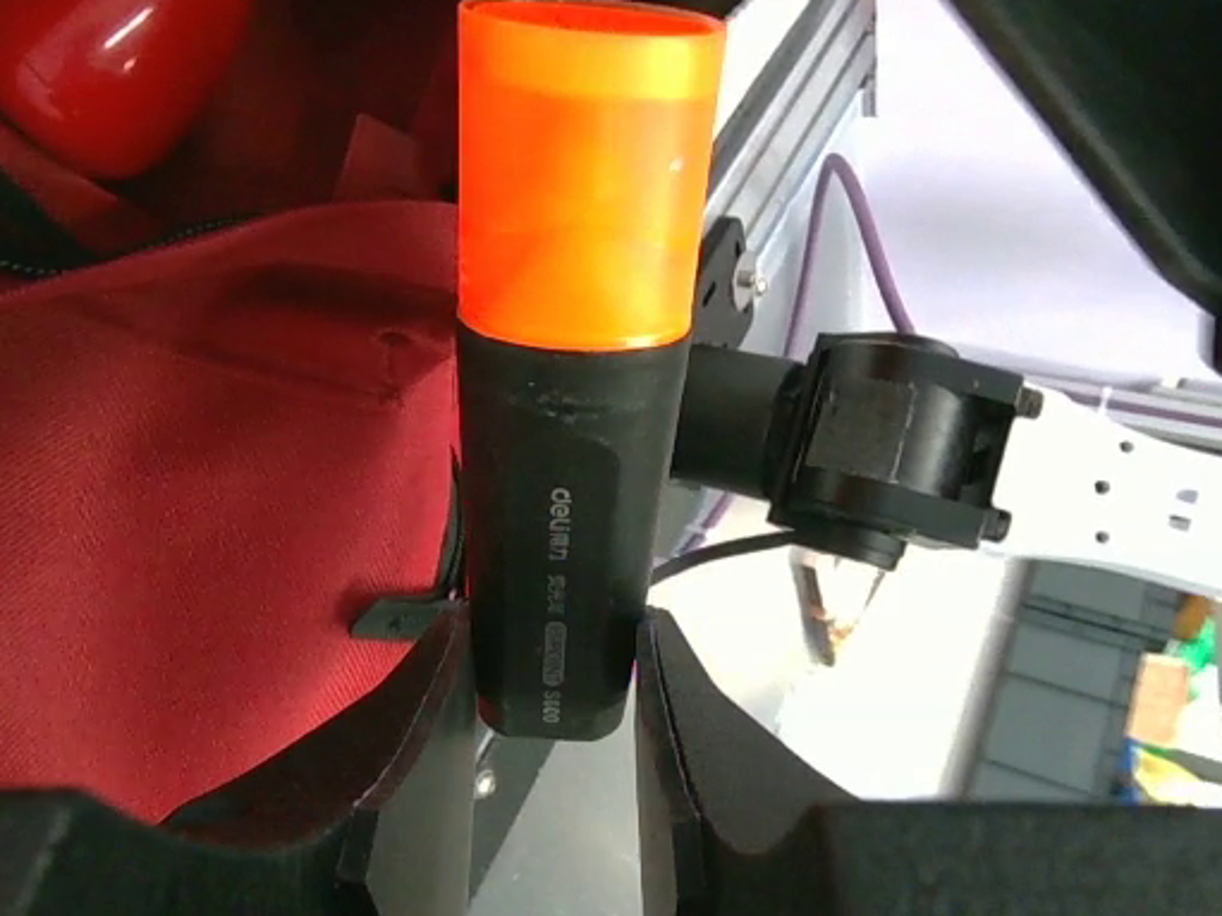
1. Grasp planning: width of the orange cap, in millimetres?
26 mm.
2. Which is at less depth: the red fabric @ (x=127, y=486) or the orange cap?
The orange cap.
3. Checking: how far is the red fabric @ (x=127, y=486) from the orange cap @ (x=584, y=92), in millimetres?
122 mm.
